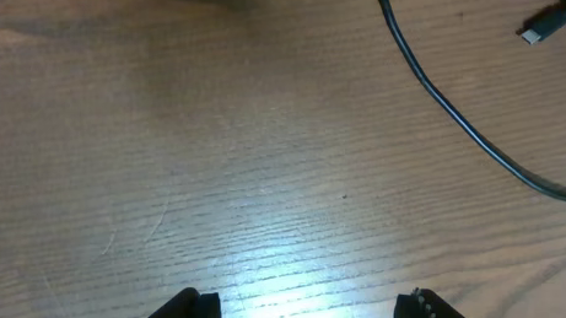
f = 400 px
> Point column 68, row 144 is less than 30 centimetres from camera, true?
yes
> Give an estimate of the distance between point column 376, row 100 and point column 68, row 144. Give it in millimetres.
157 millimetres
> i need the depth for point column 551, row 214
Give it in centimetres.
24 centimetres
